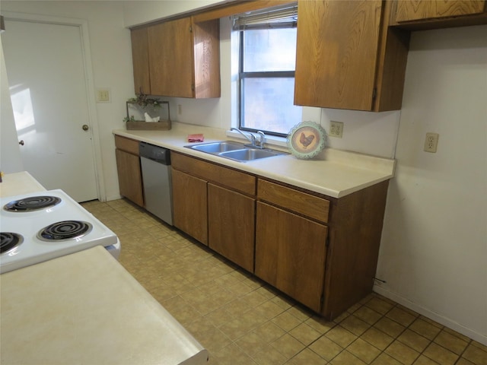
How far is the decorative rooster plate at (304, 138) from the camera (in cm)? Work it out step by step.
Opposite edges: (287, 140), (326, 140)
Actual span ≈ 29.0 cm
Span in the image = 326 - 287 = 39 px
Focal length ≈ 340 px
Depth = focal length × actual span / span in the image = 340 × 29.0 / 39 = 252.8 cm
